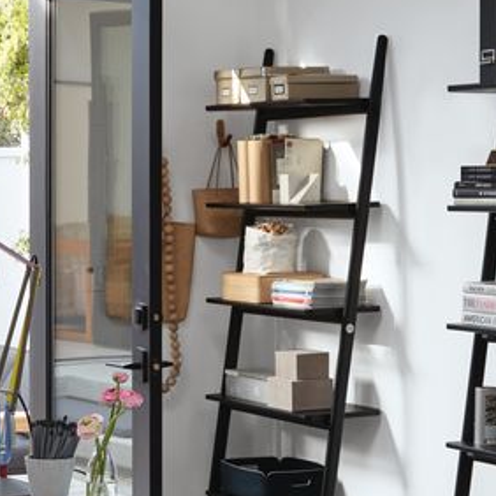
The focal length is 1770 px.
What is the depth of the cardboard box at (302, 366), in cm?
625.0
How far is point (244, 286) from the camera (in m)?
6.391
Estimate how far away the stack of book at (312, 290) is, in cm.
614.5
